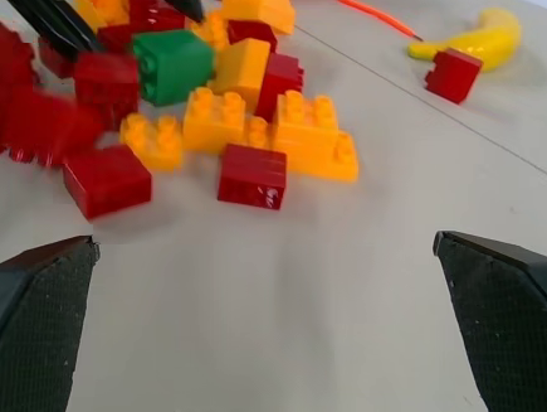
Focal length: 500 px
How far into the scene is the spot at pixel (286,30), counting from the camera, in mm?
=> About 374 mm
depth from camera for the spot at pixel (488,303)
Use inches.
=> About 3.3 in
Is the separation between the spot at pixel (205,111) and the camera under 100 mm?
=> No
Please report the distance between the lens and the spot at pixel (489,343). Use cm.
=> About 8.4 cm
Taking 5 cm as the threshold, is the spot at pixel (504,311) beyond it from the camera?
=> Yes
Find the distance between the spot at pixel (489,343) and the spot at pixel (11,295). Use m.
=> About 0.075 m
